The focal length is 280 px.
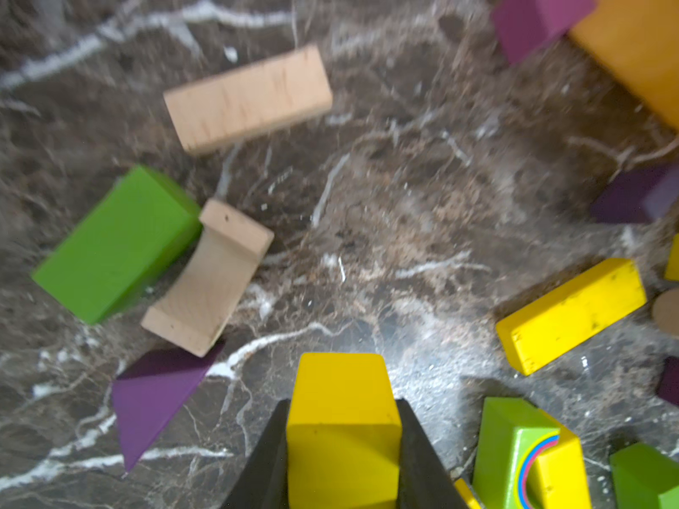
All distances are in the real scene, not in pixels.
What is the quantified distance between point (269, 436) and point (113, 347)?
12.3cm

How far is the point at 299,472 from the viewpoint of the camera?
0.246 feet

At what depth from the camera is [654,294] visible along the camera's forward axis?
0.194 meters

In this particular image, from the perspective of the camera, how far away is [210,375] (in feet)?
0.518

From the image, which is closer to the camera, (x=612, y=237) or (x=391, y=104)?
(x=391, y=104)

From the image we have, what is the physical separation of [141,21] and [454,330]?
227mm

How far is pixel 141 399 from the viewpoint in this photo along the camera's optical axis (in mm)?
125

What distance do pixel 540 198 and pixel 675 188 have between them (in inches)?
2.47

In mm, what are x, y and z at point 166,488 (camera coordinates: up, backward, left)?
(-121, -160, 96)

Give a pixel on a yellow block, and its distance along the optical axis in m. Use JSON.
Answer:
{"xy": [343, 436], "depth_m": 0.074}

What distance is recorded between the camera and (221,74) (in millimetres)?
145

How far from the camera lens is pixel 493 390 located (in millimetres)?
183

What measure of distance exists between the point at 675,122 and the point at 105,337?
347 mm

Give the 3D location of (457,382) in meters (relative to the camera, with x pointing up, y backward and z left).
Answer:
(-0.075, -0.179, -0.074)

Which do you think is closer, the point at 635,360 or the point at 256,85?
the point at 256,85

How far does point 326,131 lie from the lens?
0.155 metres

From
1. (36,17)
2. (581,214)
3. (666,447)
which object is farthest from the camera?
(666,447)

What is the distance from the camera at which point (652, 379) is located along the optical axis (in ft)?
0.654
